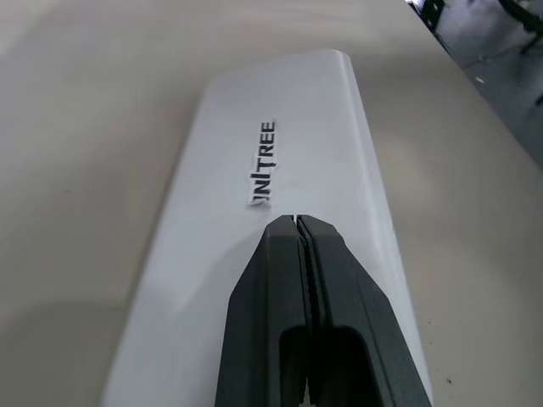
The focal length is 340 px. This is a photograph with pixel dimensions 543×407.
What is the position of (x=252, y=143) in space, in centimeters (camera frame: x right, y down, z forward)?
(-0.8, -2.5, 13.6)

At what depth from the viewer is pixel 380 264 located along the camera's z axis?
9.8 centimetres

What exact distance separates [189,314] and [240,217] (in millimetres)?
35

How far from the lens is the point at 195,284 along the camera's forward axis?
0.324ft

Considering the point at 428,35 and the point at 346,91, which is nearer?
the point at 346,91

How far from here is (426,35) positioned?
0.293 meters

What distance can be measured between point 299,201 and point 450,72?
0.213 metres

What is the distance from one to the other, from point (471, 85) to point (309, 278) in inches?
9.56

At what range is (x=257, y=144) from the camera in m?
0.136

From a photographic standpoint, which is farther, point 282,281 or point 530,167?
point 530,167

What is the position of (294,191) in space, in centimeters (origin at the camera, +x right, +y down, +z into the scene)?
(0.8, -0.5, 11.6)

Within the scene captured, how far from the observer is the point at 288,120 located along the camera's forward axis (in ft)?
0.469

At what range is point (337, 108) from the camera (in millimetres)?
145

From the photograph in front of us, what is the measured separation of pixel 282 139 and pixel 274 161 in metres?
0.013

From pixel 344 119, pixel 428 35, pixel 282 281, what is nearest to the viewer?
pixel 282 281

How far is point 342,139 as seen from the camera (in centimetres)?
13.2

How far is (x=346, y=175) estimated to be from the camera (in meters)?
0.119
